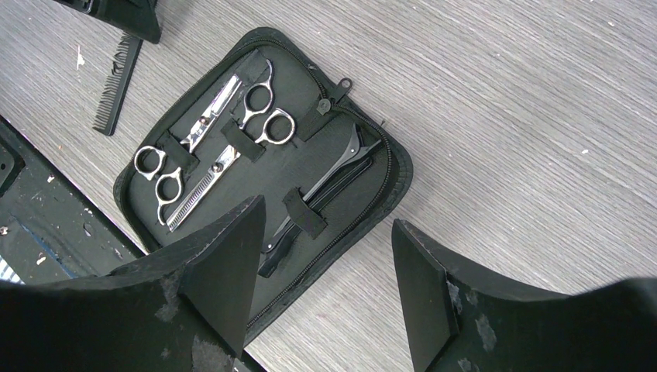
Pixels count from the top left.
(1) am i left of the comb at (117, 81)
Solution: no
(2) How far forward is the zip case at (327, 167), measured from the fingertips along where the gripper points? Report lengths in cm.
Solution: 10 cm
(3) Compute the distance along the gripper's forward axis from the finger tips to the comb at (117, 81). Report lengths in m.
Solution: 0.20 m
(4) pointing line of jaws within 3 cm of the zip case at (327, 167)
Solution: no
